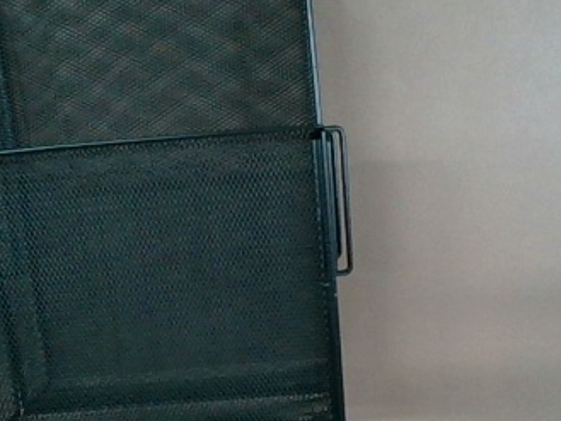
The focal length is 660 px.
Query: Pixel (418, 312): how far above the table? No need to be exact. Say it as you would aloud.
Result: zero inches
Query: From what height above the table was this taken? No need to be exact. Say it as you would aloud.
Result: twenty-one inches
